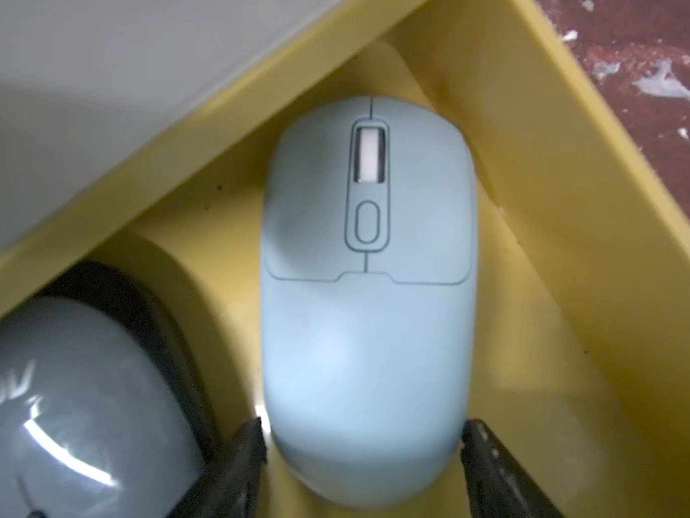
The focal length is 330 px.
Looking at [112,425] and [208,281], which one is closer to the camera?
[112,425]

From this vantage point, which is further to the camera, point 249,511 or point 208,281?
point 208,281

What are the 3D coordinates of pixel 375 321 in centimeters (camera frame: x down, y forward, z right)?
(1.3, 7.6, 0.7)

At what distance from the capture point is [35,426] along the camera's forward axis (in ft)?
0.273

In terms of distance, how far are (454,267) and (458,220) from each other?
0.036 ft

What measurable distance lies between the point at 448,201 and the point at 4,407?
11.4 centimetres

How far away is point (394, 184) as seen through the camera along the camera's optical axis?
7.9 centimetres

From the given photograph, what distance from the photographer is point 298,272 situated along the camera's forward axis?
0.079 metres

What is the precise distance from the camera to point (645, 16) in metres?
0.118

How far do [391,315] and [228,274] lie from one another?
0.065m

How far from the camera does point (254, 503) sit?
0.253 ft

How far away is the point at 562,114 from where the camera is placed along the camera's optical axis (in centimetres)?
6.3

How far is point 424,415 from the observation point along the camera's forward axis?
76mm

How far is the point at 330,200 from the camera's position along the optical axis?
0.079 metres

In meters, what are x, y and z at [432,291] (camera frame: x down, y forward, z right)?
(0.007, 0.077, 0.020)

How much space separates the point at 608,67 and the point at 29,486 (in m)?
0.208

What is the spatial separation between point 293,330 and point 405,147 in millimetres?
49

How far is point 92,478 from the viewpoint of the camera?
82 mm

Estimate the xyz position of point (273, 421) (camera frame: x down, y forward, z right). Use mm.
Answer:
(37, 84, -17)

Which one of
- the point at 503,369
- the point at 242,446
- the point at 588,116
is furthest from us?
the point at 503,369

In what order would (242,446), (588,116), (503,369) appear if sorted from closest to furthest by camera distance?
(588,116) → (242,446) → (503,369)

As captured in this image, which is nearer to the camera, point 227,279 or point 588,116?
point 588,116

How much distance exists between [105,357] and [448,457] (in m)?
0.089
